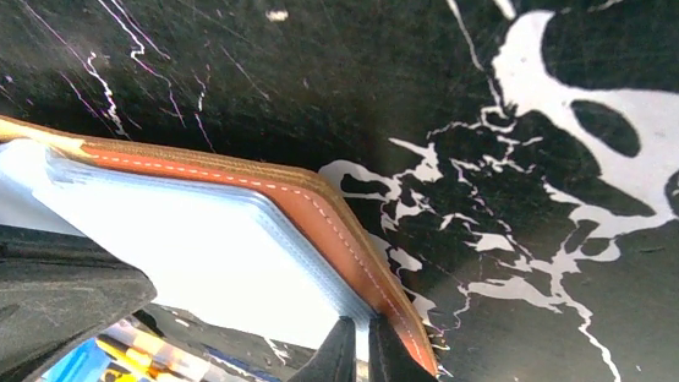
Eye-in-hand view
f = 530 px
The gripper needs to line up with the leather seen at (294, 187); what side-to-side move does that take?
left 0.011 m
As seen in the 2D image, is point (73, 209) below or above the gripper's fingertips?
above
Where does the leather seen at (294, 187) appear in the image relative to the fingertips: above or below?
above
